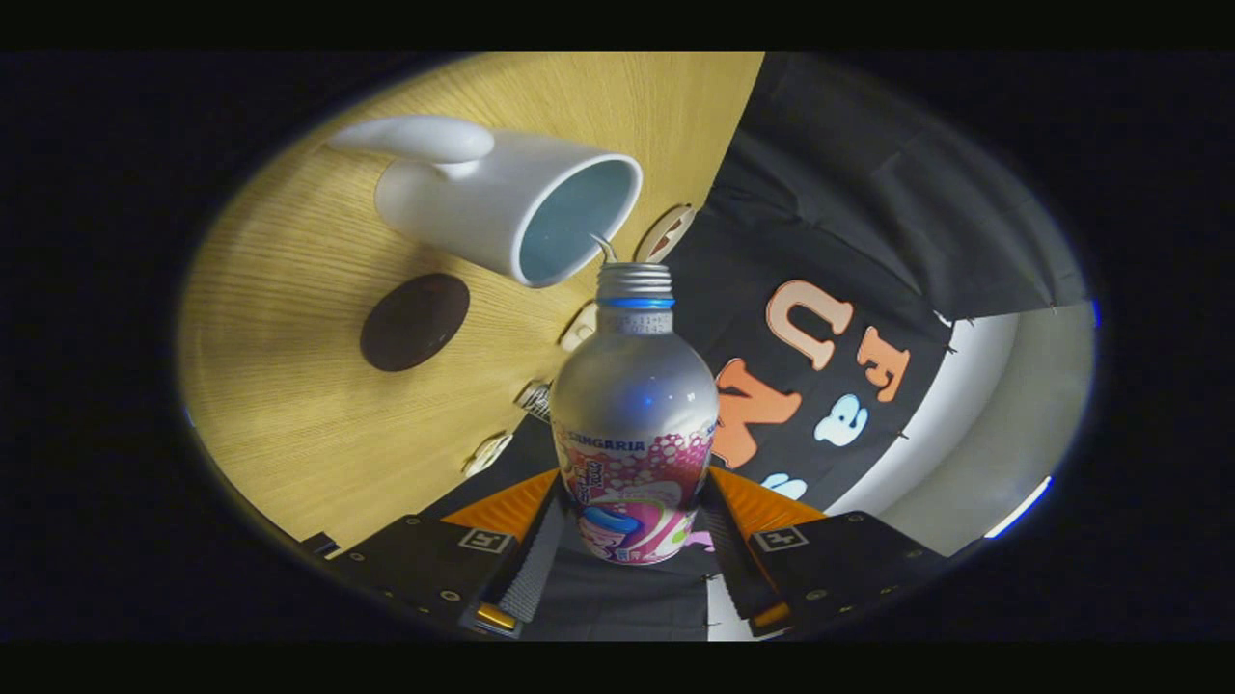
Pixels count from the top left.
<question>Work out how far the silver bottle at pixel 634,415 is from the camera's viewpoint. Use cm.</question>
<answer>9.8 cm</answer>
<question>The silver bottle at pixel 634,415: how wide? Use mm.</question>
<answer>62 mm</answer>
